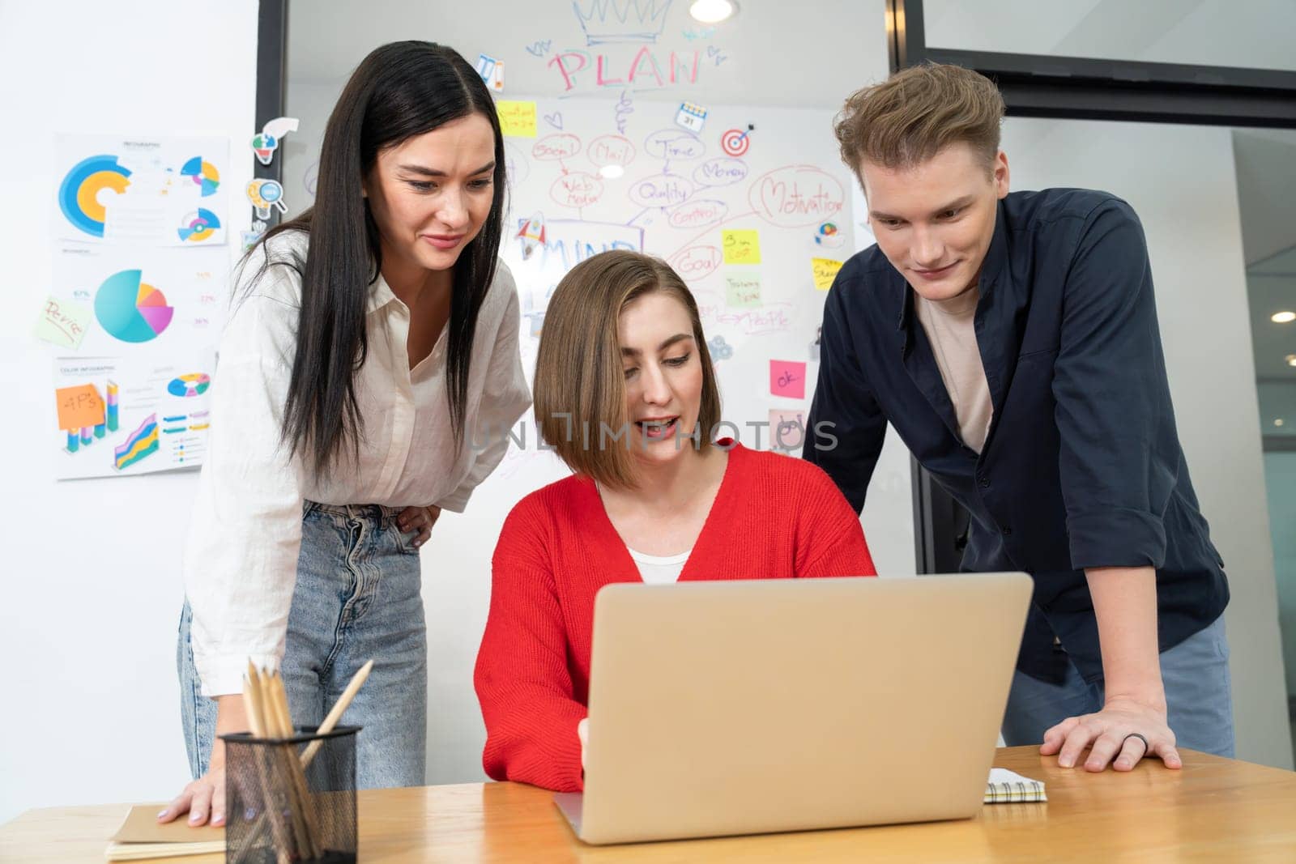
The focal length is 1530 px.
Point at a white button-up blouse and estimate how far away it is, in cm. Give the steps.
Position in the image: (278, 486)
Edges: (192, 641), (499, 265)
Span in pixels = √((499 − 192)² + (641 − 265)²) = 485 px
Physical span ≈ 45.3 cm
Depth = focal length × physical span / span in pixels = 1530 × 45.3 / 485 = 142.9 cm
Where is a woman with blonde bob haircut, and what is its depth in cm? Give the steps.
Position in the image: (632, 504)
Edges: (535, 784), (693, 302)
Span in pixels = √((693 − 535)² + (784 − 302)²) = 507 px
Physical span ≈ 51.9 cm
Depth = focal length × physical span / span in pixels = 1530 × 51.9 / 507 = 156.6 cm
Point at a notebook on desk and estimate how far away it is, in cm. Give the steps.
Position in the image: (792, 702)
Edges: (590, 738), (1014, 663)
Span in pixels = √((1014 − 590)² + (738 − 663)²) = 431 px
Physical span ≈ 30.6 cm
Depth = focal length × physical span / span in pixels = 1530 × 30.6 / 431 = 108.6 cm
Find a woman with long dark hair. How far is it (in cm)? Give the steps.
Position in the image: (354, 417)
Edges: (218, 819), (445, 48)
Span in pixels = √((445 − 218)² + (819 − 48)²) = 804 px
Physical span ≈ 79.0 cm
Depth = focal length × physical span / span in pixels = 1530 × 79.0 / 804 = 150.3 cm
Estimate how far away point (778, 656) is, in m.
1.071
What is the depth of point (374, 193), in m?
1.521
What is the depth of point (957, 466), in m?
1.715
